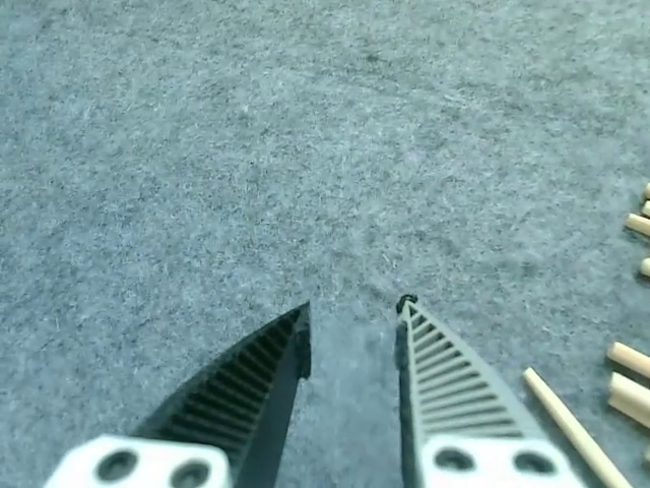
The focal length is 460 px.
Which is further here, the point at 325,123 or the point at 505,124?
the point at 325,123

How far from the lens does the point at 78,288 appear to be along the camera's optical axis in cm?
19.8

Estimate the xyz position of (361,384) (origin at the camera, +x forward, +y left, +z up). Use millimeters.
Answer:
(156, -13, -48)

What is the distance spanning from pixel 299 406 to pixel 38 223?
15.3cm

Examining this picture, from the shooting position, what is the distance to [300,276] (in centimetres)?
17.5

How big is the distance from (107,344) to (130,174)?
77mm

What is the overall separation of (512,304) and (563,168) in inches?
2.10

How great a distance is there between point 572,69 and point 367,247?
104 millimetres

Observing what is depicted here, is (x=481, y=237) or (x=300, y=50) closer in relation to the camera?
(x=481, y=237)

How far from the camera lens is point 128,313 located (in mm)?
187

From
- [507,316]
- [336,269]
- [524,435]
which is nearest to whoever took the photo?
[524,435]

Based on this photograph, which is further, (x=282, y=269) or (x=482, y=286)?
(x=282, y=269)

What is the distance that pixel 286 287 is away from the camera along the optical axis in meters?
0.17

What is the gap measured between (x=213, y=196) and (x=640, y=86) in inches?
6.68

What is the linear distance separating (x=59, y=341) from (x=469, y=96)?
7.67 inches

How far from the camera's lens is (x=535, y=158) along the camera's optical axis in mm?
167

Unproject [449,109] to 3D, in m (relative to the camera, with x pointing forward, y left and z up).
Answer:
(0.183, -0.050, 0.053)

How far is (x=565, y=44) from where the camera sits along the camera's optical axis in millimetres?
181

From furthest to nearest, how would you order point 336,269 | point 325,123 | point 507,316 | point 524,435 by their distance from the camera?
1. point 325,123
2. point 336,269
3. point 507,316
4. point 524,435

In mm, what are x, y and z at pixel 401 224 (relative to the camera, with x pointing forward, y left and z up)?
(171, -29, 7)

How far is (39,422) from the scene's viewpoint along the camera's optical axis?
0.18 m

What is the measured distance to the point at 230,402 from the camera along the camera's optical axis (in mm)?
94

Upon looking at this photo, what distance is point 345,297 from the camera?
0.549ft
